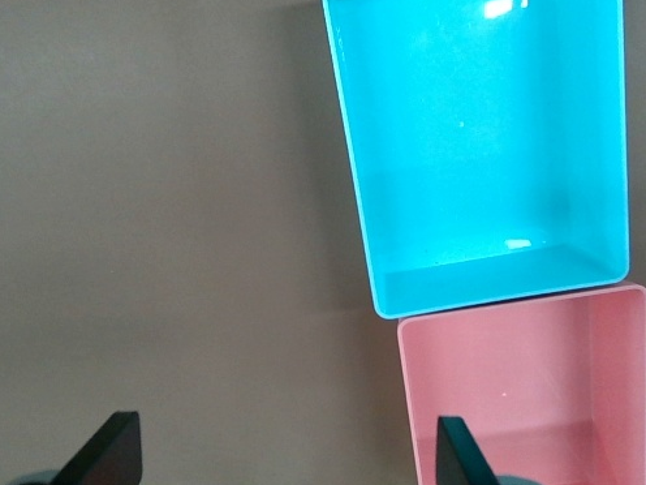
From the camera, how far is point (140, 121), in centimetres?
approximately 54.3cm
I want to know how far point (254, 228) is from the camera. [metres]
approximately 0.569m
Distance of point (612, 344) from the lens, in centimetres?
approximately 54.9cm
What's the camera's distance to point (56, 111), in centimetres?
approximately 54.4cm
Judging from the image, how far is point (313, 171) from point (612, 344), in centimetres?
approximately 38.1cm
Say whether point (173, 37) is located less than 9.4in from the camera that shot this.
no
